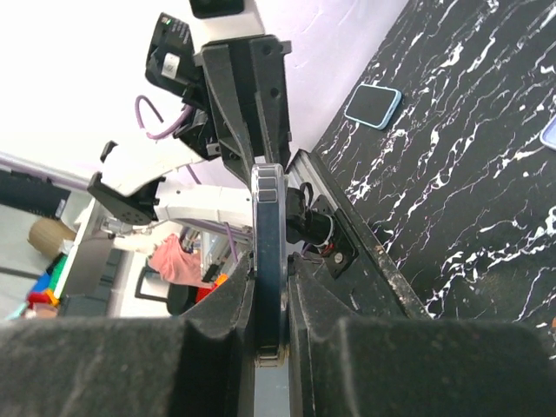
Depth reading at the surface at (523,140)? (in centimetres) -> 39.5
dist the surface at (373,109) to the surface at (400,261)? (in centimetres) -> 32.0
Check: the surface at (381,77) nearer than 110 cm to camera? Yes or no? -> Yes
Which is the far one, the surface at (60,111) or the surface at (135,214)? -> surface at (60,111)
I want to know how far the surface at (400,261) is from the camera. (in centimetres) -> 49.4
